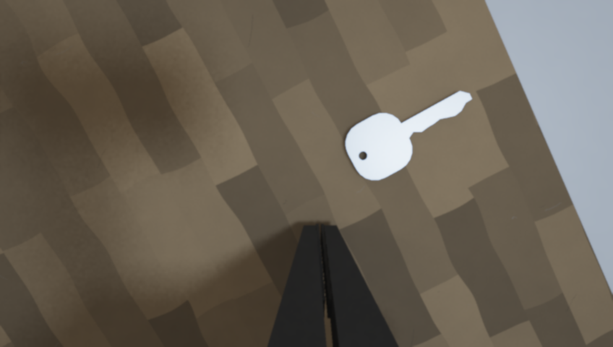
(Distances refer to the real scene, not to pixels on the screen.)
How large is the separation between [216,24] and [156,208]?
0.270 feet

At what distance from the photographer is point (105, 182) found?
0.15m

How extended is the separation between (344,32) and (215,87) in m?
0.06

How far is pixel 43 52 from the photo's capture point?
0.487ft

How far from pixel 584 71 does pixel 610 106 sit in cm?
2.0

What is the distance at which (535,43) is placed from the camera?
0.500 feet

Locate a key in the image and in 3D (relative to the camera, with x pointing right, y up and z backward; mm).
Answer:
(394, 137), at (37, 15, -152)

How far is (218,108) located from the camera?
152 mm

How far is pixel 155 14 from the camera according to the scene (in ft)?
0.48

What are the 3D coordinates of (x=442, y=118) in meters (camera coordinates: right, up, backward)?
(0.059, 0.024, -0.154)

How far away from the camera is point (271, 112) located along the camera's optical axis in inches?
6.02

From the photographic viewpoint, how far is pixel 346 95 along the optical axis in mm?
153

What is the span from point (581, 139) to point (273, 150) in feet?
0.44

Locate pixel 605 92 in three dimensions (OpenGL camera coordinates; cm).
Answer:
(12.9, 3.5, -15.5)

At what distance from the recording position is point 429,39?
15.0cm
